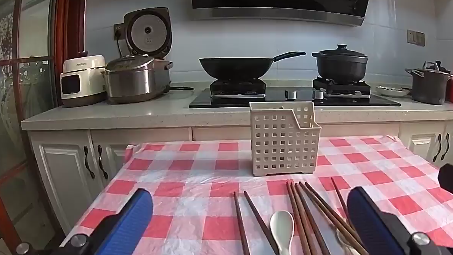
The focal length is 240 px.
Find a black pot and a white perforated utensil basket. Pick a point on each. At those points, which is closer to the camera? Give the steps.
Black pot: pixel (341, 65), depth ≈ 89.0 cm
White perforated utensil basket: pixel (286, 130), depth ≈ 47.7 cm
Compare the depths: 47.7 < 89.0
Closer to the camera: white perforated utensil basket
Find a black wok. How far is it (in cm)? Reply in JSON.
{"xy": [222, 68], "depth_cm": 86.9}
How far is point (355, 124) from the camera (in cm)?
73.0
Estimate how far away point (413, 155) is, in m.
0.56
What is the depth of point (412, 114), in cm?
72.9
